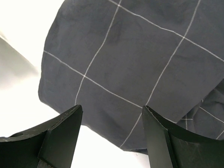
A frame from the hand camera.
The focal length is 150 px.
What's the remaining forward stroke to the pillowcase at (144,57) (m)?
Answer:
0.070 m
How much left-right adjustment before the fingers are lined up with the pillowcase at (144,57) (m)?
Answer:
Right: 0.040 m
